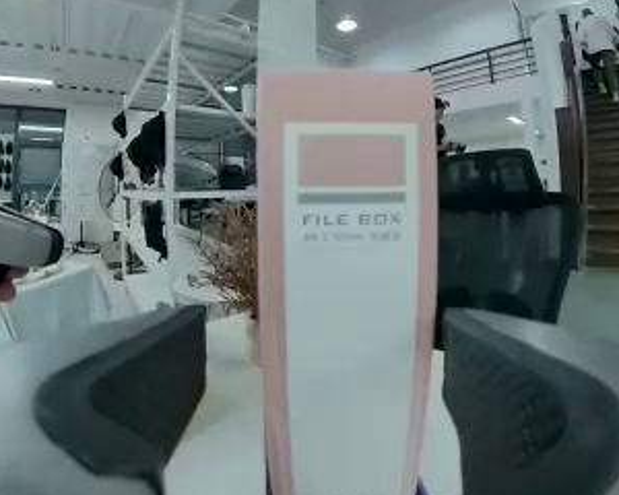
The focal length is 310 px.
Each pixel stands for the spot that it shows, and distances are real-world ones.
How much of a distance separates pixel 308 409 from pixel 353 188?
0.072 metres

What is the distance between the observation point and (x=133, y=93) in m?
2.078

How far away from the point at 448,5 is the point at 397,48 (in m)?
1.498

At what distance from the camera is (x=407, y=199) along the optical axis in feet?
0.286

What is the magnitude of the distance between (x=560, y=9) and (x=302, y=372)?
6.843 metres

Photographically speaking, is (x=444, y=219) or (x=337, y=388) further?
(x=444, y=219)

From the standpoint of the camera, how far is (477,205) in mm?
799

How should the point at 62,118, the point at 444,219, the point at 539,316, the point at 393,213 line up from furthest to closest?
the point at 62,118 > the point at 444,219 > the point at 539,316 > the point at 393,213

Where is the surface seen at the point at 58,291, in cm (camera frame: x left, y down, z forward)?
(109.8, 26.3, 122.6)

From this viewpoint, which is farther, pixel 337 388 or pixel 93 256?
pixel 93 256

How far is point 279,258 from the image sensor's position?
3.64 inches

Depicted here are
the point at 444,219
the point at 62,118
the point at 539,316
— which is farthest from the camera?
the point at 62,118

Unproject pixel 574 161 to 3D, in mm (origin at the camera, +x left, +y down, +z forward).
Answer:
(-2027, -515, 1860)

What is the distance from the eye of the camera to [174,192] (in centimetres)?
135.1

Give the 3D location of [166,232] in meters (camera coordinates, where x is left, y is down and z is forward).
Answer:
(0.655, -0.047, 1.384)

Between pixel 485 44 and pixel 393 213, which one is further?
pixel 485 44

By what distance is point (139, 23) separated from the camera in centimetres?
247.5

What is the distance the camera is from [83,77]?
146.70 inches

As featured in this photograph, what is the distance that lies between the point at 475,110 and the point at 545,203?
570.0 centimetres

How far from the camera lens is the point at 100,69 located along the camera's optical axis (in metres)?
3.512

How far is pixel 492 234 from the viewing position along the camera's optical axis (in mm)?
766

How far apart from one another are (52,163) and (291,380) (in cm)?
641.0

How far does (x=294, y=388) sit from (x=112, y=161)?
10.736ft
